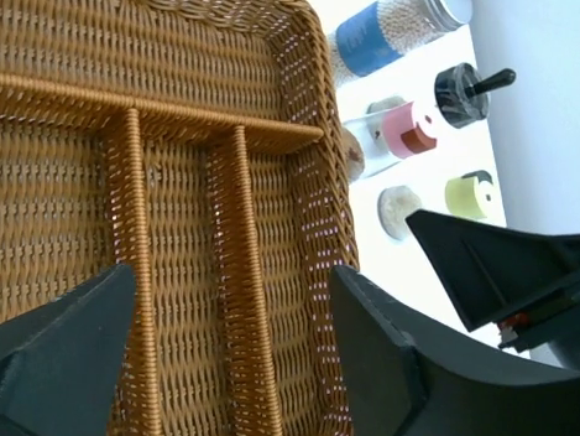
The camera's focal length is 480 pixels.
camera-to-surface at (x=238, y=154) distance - 0.350 metres
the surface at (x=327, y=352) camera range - 0.411 metres
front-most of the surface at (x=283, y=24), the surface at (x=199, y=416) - the surface at (x=199, y=416)
